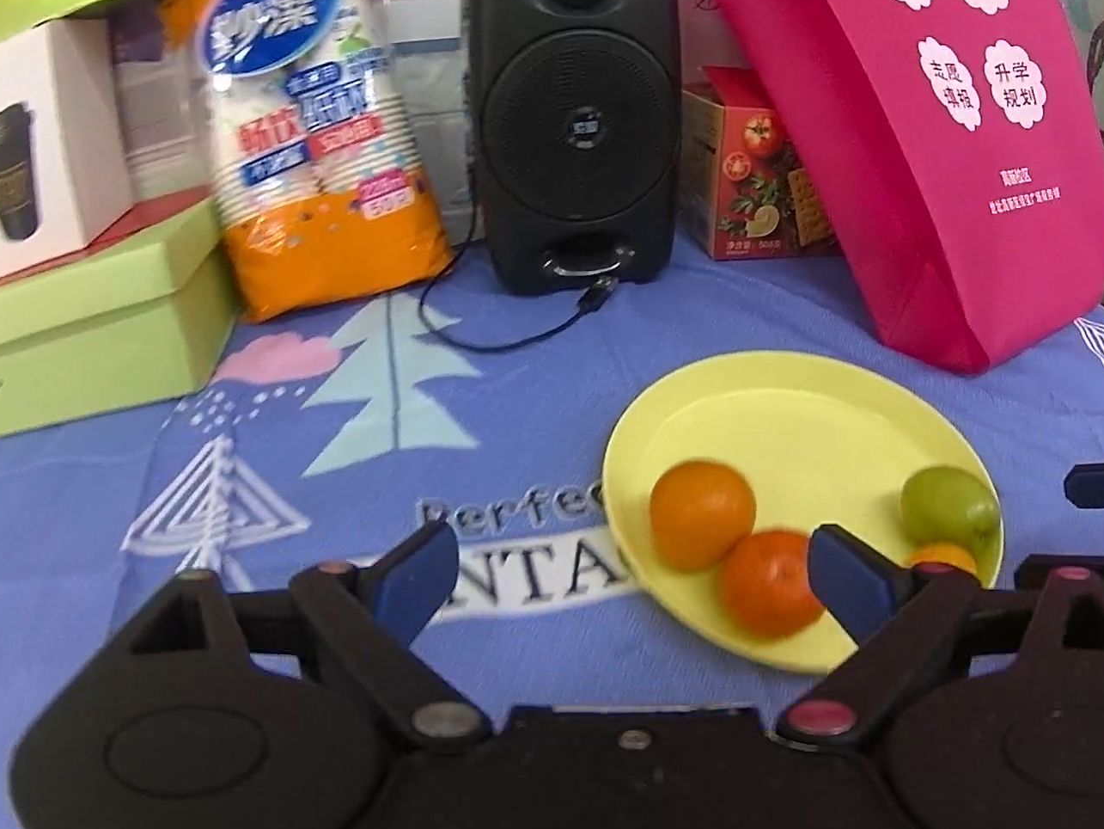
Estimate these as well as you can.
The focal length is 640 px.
If we moved the blue cloth at (338, 427) instead of the camera, which way sideways would it need to go to be horizontally centred in the photo?
right
is the orange at (700, 501) more than 2.5cm across
Answer yes or no.
yes
Taking the blue cloth at (338, 427) as reference, does the orange at (700, 501) lie to the right or left of it in the picture?
right
